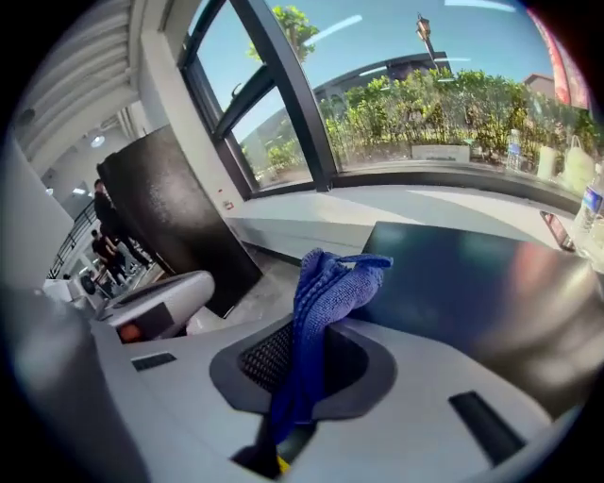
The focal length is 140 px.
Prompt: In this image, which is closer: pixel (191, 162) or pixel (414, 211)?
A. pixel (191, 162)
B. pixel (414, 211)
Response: B.

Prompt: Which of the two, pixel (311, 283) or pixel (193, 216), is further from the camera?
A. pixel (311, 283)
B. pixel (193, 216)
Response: B.

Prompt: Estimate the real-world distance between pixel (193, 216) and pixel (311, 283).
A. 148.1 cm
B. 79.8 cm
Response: B.

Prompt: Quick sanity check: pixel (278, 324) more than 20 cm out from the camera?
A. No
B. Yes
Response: A.

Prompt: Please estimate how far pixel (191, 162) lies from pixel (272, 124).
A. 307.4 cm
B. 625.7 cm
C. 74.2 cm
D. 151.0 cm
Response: C.

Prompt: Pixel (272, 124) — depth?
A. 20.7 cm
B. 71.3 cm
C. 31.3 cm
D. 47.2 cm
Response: B.

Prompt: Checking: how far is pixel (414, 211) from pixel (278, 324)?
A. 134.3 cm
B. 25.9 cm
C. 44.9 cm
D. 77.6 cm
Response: C.

